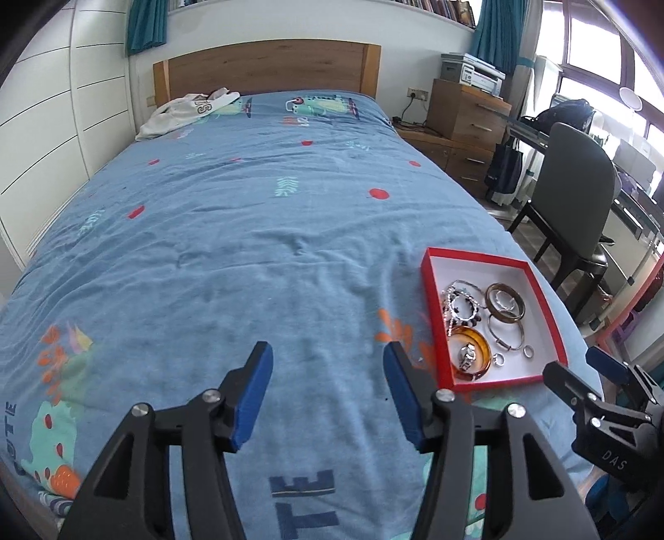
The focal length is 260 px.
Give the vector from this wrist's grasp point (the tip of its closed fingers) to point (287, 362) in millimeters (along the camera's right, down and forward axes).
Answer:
(-43, 53, 129)

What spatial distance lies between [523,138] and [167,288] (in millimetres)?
1699

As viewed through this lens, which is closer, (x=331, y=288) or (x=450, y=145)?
(x=331, y=288)

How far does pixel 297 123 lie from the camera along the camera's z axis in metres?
0.951

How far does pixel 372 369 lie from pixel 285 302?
0.132 m

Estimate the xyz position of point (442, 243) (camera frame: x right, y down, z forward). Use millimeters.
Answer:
(200, -64, 417)

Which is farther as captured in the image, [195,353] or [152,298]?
[152,298]

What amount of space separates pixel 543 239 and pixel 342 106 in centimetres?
172.7

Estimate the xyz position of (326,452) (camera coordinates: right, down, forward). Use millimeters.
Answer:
(-2, 162, 201)

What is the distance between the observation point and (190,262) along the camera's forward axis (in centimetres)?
34.5

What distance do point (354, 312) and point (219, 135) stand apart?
0.935 meters

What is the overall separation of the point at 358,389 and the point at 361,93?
5.358 ft

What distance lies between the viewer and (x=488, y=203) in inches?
66.06

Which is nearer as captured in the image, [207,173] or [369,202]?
[369,202]

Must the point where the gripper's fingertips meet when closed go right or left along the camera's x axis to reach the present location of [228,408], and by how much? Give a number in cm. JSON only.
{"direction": "left", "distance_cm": 3.2}

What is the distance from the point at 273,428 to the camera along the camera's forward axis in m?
0.213

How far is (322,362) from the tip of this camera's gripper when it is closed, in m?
0.140

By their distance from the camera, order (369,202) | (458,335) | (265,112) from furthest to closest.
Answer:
(265,112) > (369,202) > (458,335)

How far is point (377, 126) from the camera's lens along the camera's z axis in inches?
41.67

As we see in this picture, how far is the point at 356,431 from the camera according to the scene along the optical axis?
21.7cm

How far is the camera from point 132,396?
0.681 ft

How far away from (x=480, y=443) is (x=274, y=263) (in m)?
0.331

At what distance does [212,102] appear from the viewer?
101.5cm

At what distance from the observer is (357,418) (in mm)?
225

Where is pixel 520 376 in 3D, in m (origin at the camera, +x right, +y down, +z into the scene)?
(0.256, 0.128, 0.251)

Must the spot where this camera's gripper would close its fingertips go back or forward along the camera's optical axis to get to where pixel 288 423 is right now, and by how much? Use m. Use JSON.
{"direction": "forward", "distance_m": 0.086}

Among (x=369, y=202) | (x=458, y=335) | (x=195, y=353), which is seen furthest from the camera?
(x=369, y=202)
